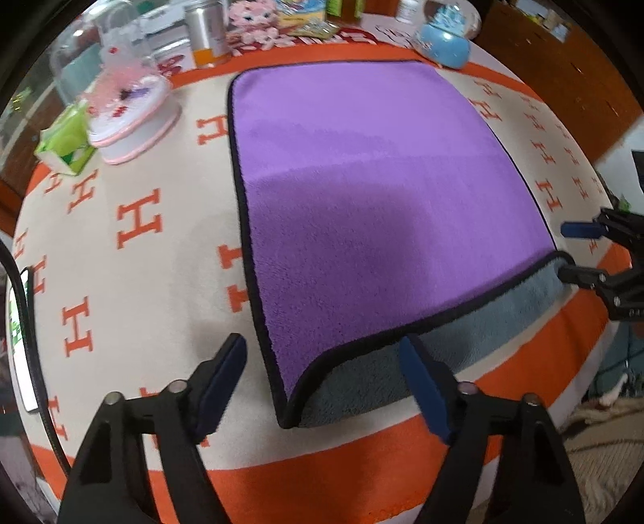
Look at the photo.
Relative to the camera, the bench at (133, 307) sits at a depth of 13.5 cm.
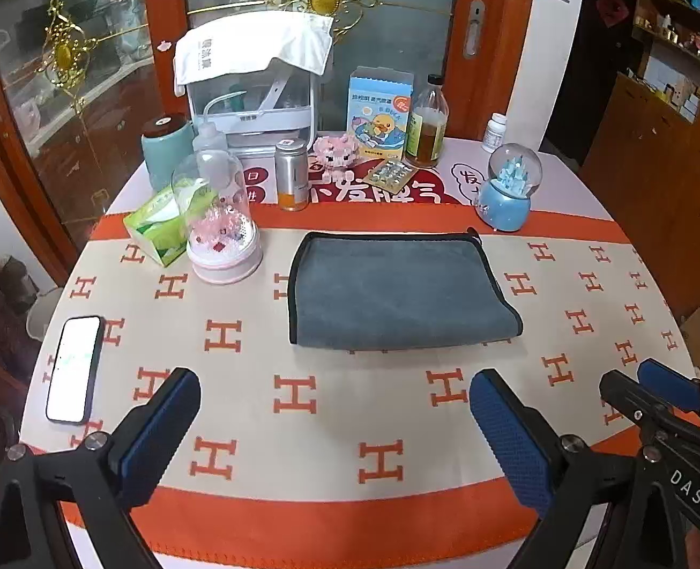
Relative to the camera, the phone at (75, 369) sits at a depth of 30.7 cm.
